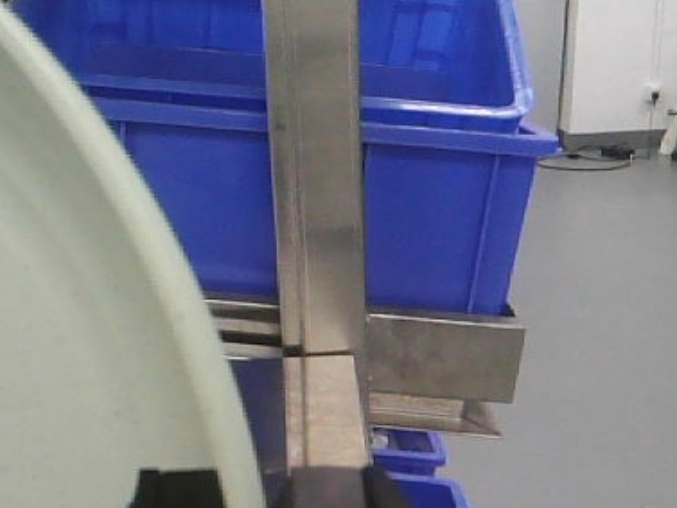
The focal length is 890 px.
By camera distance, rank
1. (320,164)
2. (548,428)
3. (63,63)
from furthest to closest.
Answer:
(548,428) → (63,63) → (320,164)

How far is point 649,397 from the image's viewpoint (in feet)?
7.773

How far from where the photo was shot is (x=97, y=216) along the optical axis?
0.116 meters

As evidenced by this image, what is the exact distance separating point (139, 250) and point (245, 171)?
1.977 ft

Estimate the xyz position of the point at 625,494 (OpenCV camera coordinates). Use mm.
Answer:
(603, 511, 1931)

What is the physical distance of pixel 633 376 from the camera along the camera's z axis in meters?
2.511

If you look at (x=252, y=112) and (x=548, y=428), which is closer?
(x=252, y=112)

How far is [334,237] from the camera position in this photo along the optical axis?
0.645 metres

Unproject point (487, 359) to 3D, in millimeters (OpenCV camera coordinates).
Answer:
(119, 85, 722)

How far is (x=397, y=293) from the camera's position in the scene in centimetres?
73.3

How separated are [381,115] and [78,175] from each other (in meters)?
0.587

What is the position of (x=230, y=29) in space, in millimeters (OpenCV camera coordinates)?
(-116, -241, 958)

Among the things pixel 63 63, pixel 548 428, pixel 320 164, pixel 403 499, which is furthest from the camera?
pixel 548 428

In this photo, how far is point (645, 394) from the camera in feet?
7.856

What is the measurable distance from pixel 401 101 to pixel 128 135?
21.2 cm

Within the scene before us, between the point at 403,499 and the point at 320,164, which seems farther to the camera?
the point at 320,164

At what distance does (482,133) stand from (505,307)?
0.149 meters

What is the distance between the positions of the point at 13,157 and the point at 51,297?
0.069 feet

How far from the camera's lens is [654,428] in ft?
7.254

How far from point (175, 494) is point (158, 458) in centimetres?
2.2

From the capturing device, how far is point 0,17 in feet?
0.361

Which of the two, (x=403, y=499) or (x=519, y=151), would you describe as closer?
(x=403, y=499)

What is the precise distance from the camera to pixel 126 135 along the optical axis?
0.680 m
